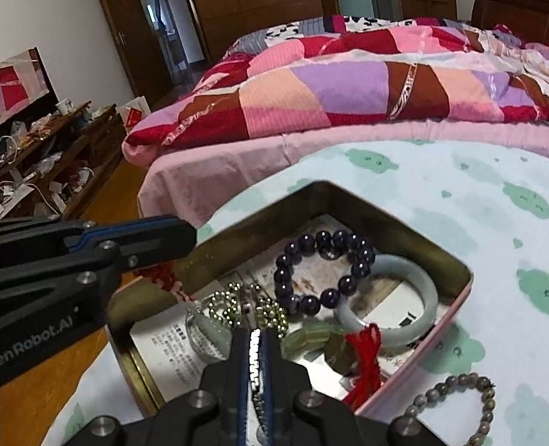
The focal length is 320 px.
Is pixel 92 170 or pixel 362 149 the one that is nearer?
pixel 362 149

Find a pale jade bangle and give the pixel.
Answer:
[425,290]

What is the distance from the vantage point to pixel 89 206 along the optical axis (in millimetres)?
1657

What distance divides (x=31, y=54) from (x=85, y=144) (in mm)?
818

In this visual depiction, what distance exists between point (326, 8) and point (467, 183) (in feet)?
9.791

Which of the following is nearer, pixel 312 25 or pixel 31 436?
pixel 31 436

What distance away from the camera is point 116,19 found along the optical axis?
2.452 metres

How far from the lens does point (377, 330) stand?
0.498 feet

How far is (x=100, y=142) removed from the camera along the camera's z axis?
184.7 centimetres

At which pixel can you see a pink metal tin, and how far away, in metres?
(464, 278), 0.169 metres

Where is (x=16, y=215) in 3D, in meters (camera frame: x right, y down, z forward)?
(-1.188, -0.073, 1.095)

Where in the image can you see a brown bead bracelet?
(461,408)

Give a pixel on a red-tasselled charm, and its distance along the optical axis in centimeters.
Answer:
(369,354), 14.9 centimeters

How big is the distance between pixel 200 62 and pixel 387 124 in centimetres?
428.2

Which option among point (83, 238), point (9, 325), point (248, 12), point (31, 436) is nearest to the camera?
point (9, 325)

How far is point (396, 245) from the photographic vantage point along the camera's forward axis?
0.710ft

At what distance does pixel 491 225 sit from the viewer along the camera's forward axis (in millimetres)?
241

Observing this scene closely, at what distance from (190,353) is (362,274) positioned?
0.408ft

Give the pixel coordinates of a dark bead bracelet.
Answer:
(325, 270)

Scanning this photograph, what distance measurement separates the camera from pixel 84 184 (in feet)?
5.493

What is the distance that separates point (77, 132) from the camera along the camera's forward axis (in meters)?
1.689

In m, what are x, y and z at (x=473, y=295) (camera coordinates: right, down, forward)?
(0.151, 0.049, 0.197)
